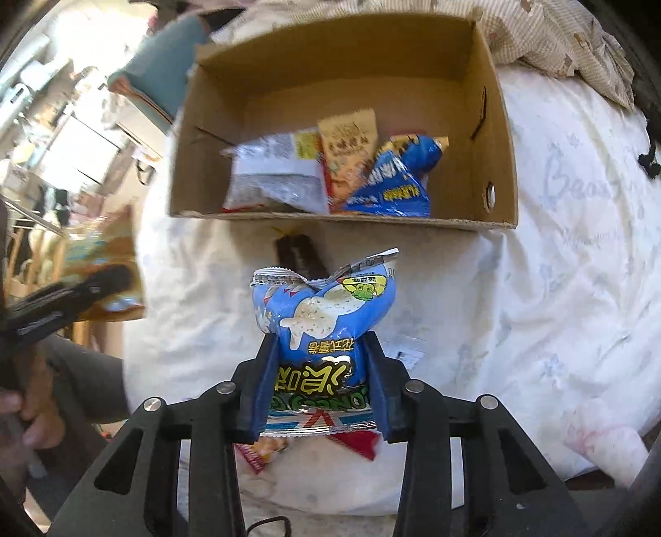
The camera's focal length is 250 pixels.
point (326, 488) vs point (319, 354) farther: point (326, 488)
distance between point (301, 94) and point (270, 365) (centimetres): 29.3
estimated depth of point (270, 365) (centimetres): 9.4
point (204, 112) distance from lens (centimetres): 21.2
